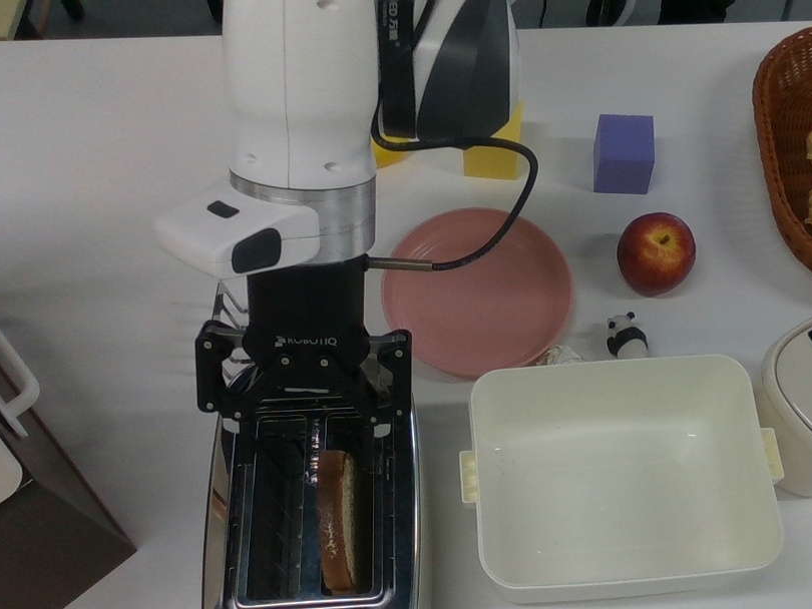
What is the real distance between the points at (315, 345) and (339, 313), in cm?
4.2
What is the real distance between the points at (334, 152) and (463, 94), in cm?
10.2
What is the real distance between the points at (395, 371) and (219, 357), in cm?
11.7
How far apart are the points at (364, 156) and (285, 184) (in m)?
0.051
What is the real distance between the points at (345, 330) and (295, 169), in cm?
11.3
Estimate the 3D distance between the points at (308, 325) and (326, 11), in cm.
18.8
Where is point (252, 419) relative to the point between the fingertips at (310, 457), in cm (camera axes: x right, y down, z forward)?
-3.8, -2.9, -1.6
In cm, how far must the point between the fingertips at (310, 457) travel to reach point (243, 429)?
5.4
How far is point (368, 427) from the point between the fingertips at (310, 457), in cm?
5.6
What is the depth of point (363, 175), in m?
0.541
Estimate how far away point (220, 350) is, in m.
0.597
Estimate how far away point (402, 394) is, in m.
0.620
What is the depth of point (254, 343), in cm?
59.5
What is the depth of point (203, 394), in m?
0.609
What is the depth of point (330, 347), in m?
0.600
